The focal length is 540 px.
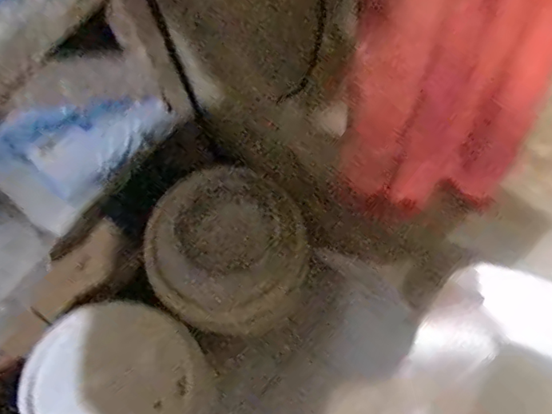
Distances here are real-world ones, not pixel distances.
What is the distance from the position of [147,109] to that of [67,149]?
0.133m

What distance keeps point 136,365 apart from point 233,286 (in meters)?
0.230

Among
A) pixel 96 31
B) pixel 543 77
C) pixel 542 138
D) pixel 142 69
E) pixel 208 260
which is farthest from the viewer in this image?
pixel 208 260

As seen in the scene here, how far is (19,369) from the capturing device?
0.979 m

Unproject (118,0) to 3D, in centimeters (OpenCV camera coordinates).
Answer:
(-19.0, -25.1, 69.2)

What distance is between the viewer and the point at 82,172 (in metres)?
0.886

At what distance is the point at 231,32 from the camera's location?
2.834ft

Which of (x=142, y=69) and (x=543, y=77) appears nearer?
(x=543, y=77)

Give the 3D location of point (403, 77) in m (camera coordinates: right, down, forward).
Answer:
(0.099, -0.100, 0.421)

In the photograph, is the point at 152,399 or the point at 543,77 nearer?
the point at 543,77

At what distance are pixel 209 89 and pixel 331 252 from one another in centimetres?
37.6

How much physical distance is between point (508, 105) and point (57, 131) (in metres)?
0.631

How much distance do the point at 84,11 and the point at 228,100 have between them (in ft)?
0.999

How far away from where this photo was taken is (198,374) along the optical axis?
39.92 inches

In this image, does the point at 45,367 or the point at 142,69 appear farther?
the point at 45,367

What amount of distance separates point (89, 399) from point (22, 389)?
0.111m

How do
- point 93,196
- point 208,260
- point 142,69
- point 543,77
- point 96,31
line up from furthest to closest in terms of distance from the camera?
point 208,260, point 93,196, point 142,69, point 96,31, point 543,77

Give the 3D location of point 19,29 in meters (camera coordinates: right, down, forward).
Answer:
(-0.279, -0.192, 0.626)

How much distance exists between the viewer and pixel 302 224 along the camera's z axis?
1022mm

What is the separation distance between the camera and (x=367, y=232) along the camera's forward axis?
1.025 metres

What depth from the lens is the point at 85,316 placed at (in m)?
1.009

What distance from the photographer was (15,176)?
84.4 cm

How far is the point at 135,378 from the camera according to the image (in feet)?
3.307
